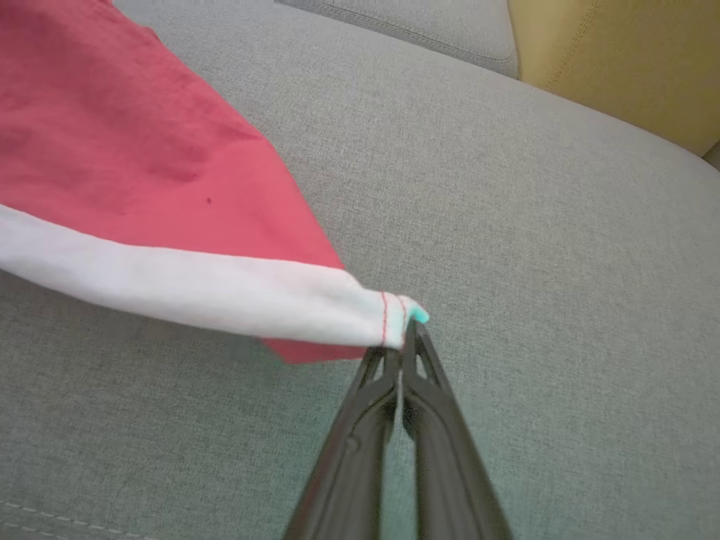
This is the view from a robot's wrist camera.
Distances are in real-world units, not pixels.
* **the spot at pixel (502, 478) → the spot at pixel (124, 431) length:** 15.6 cm.
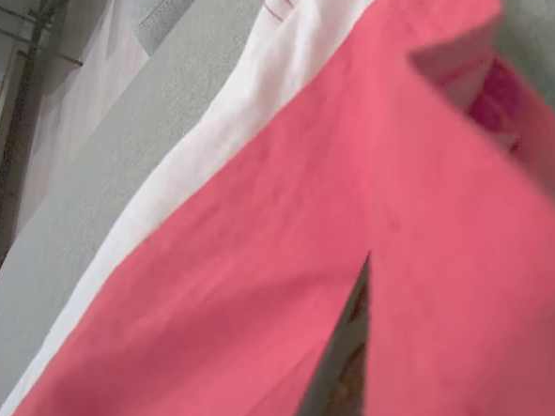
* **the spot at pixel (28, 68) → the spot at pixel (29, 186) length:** 105.6 cm.
